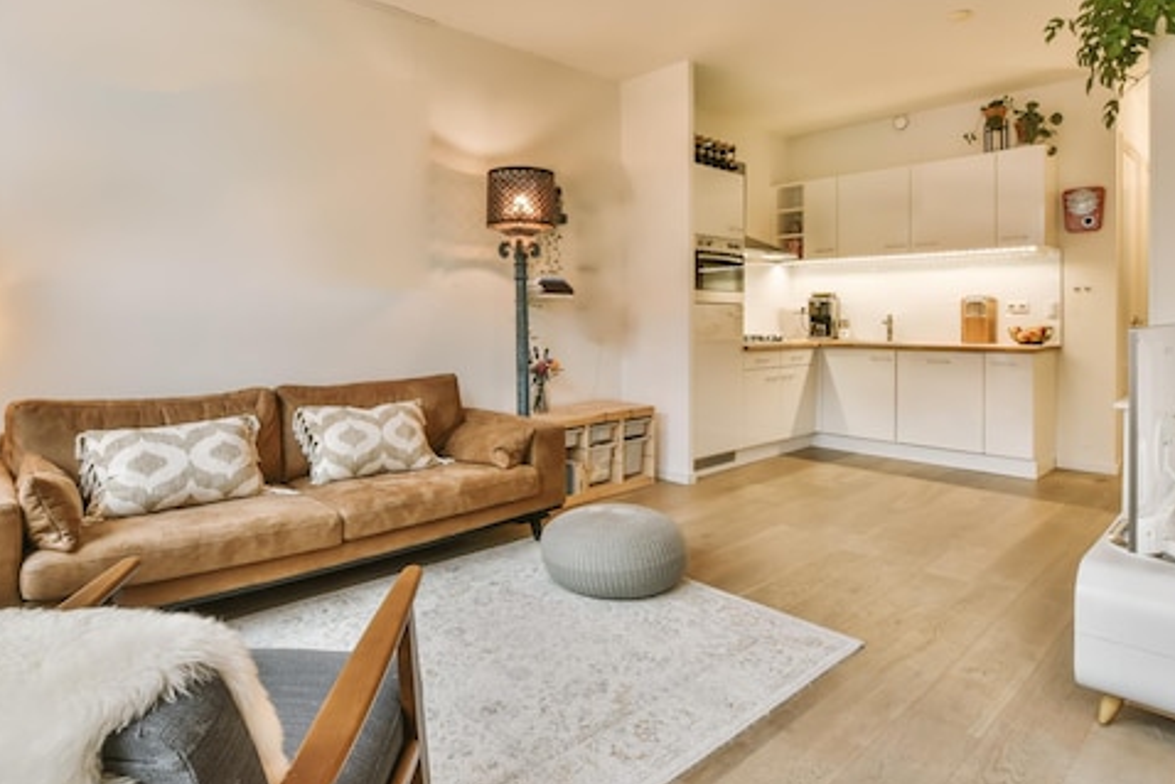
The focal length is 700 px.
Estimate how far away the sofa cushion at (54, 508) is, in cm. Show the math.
Edges: (35, 453), (64, 552)
Real size ≈ 32.3 cm
Size in pixels = √((64 - 35)² + (552 - 453)²) = 103 px
Distance = focal length × real size / size in pixels = 700 × 32.3 / 103 = 219.5 cm
